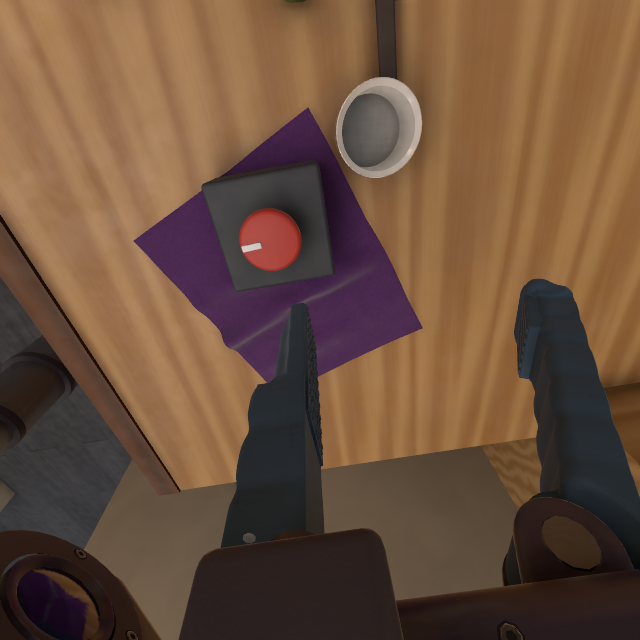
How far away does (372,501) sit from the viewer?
1.305 m

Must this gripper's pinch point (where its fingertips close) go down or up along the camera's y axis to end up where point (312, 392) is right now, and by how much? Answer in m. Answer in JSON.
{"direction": "down", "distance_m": 0.027}

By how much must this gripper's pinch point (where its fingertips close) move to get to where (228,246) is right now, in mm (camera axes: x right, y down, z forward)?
(-86, -77, 110)

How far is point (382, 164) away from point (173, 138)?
21.0 centimetres

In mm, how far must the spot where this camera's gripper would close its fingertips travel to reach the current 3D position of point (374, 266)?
208

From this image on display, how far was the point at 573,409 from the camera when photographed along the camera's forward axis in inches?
3.94

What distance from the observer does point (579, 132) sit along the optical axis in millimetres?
327

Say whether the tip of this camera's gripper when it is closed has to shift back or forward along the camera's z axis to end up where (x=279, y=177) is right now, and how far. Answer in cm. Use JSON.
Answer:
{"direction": "forward", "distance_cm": 8.1}

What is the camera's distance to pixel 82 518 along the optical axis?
197.5 cm

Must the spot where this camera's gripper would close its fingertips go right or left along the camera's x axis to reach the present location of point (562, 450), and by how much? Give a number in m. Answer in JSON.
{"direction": "right", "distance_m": 0.075}

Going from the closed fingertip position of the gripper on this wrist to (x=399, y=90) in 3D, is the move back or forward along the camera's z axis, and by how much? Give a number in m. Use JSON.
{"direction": "forward", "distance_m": 0.055}

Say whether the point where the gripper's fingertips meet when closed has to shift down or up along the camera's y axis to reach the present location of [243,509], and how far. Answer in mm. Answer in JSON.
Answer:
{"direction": "down", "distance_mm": 48}

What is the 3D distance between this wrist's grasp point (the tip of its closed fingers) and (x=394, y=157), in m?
0.207

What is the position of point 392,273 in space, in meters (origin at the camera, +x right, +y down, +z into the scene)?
(0.090, -0.058, 0.393)

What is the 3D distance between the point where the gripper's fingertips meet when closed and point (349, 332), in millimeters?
235

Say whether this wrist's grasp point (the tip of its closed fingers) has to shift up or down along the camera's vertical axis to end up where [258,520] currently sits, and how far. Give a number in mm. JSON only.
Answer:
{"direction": "down", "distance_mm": 49}

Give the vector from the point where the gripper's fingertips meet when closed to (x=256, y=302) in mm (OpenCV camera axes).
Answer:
(-77, -26, 201)

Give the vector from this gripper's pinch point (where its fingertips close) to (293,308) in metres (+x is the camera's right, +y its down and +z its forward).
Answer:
(-0.011, -0.011, -0.014)

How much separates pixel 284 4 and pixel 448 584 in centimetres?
144.5

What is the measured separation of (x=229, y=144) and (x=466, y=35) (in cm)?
23.9
